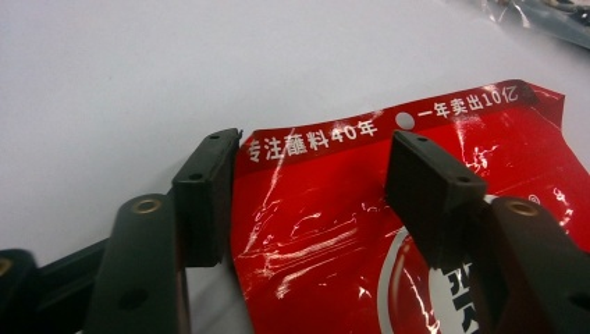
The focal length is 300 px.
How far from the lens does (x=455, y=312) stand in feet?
0.312

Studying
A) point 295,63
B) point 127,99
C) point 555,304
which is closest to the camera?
point 555,304

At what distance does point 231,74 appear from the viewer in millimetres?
131

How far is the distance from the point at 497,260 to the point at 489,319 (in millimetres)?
14

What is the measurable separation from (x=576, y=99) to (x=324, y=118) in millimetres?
159

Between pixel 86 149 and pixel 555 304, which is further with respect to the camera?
pixel 86 149

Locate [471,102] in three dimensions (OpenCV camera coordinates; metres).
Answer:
(0.075, -0.028, 0.128)

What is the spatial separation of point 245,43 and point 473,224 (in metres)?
0.120

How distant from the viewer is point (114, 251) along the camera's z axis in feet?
0.188

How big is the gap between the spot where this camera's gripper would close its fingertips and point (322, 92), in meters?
0.042

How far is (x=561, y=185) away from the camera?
4.97 inches

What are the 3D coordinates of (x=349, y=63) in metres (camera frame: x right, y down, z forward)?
(0.027, -0.052, 0.150)

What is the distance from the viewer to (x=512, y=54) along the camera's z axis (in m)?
0.184

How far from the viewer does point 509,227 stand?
0.061 meters

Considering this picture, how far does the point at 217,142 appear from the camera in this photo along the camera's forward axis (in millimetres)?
87

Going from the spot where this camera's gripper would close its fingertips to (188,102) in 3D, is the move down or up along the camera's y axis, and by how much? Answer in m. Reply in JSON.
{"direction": "up", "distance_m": 0.021}

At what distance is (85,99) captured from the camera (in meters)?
0.111

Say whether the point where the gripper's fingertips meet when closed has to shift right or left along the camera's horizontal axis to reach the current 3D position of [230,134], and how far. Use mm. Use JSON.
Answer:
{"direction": "left", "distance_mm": 24}

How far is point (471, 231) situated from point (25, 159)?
0.133 meters

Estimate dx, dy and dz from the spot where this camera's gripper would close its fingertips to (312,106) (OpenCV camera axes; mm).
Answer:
(3, -22, 24)

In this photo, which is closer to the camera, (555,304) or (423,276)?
(555,304)

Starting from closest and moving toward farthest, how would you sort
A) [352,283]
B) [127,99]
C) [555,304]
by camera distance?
1. [555,304]
2. [352,283]
3. [127,99]

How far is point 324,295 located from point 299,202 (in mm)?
29

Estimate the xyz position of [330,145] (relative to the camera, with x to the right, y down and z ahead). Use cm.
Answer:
(1.3, -0.8, 10.7)

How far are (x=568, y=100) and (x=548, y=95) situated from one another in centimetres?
5.9

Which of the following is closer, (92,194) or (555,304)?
(555,304)

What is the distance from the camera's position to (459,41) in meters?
0.180
